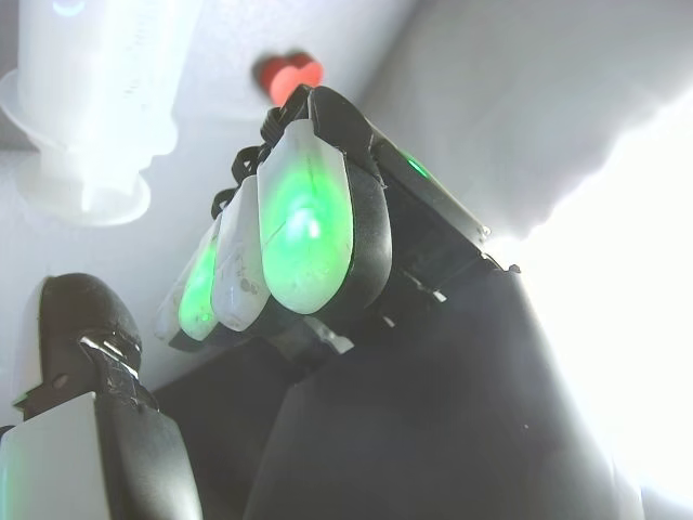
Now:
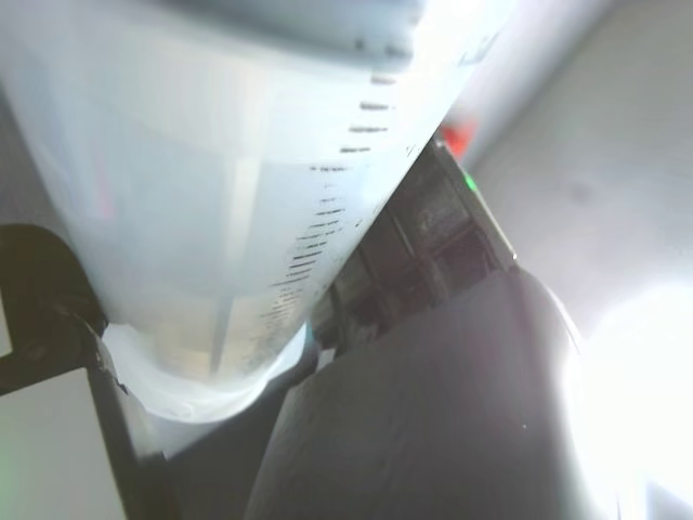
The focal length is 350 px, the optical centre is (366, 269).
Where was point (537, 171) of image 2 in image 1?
[401, 131]
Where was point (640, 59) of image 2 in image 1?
[461, 38]
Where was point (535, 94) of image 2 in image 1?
[388, 64]
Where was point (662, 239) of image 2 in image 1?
[495, 183]
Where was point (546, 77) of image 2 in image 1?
[393, 49]
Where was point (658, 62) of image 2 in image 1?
[474, 40]
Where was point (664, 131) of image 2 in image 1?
[484, 94]
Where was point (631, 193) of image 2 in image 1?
[469, 145]
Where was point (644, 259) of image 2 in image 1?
[485, 200]
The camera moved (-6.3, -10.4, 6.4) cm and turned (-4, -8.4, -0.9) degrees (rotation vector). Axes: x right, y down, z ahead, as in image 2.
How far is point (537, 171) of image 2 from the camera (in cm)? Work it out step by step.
Same point in image 1: (401, 131)
Lens distortion: small
Corrected for the turn = (401, 131) rotated by (4, 8.4, 0.9) degrees = (458, 99)
Disparity in x = 458 − 537 = -79 px
Pixels from centre = 458 − 366 = 92 px
Depth = (focal length × move right − pixels from centre × move ahead) / disparity = (350 × (-6.3) − 92 × 6.4) / (-79) = (-2205 − 588.8) / (-79) = -2793.8 / (-79) = 35.4 cm
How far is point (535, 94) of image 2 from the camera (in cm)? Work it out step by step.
Same point in image 1: (388, 64)
Lens distortion: small
Corrected for the turn = (388, 64) rotated by (4, 8.4, 0.9) degrees = (446, 26)
Disparity in x = 446 − 535 = -89 px
Pixels from centre = 446 − 366 = 80 px
Depth = (focal length × move right − pixels from centre × move ahead) / disparity = (350 × (-6.3) − 80 × 6.4) / (-89) = (-2205 − 512) / (-89) = -2717 / (-89) = 30.5 cm
